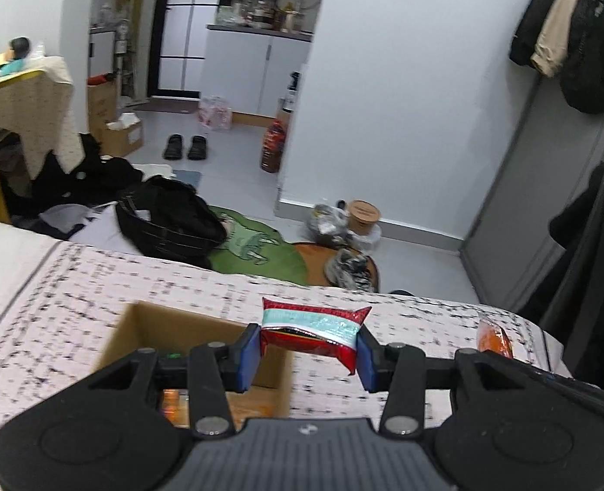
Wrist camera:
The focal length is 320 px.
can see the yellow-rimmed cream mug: Nope.
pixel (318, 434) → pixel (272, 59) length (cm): 245.8
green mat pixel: (258, 250)
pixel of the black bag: (167, 220)
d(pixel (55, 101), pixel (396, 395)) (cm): 102.6
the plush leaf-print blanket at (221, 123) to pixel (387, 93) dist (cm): Plush leaf-print blanket not visible.
